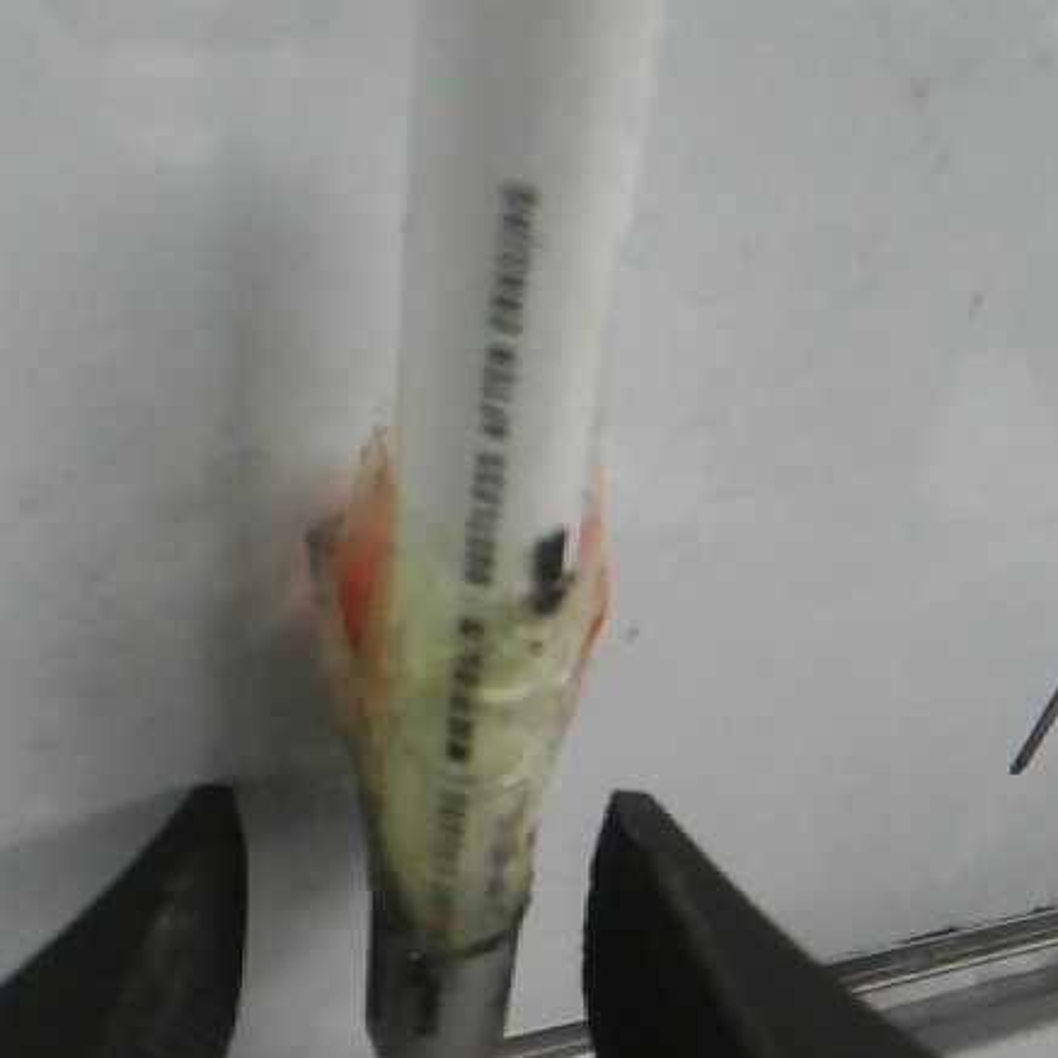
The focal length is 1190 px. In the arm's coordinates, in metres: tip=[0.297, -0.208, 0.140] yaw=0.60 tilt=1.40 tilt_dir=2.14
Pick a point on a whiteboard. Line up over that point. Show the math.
Whiteboard: pixel (25, 279)
Spot straight below the gripper: (423, 872)
Error right in the picture: about -0.040 m
Error up in the picture: about -0.004 m
Picture right, in the arm's axes = (cos(yaw), sin(yaw)) = (cos(0.60), sin(0.60)) = (0.825, 0.565)
Picture up, in the arm's axes = (-sin(yaw), cos(yaw)) = (-0.565, 0.825)
Move = error right * picture right + error up * picture up = -0.040 * (0.825, 0.565) + (-0.004) * (-0.565, 0.825) = (-0.031, -0.026) m
Goal = tip + move = (0.297, -0.208) + (-0.031, -0.026) = (0.266, -0.234) m
Distance to move = sqrt((-0.031)^2 + (-0.026)^2) = 0.040 m
Lined up before the move (within 0.02 m)? 0.040 >= 0.02, so no
